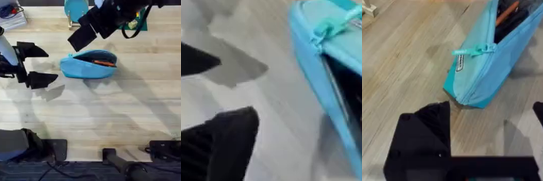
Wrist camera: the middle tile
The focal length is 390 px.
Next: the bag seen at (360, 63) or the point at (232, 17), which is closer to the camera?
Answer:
bag seen at (360, 63)
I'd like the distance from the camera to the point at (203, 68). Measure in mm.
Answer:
329
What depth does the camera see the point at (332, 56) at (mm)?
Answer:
300
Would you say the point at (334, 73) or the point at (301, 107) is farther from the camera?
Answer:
point at (301, 107)
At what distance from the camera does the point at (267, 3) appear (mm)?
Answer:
422
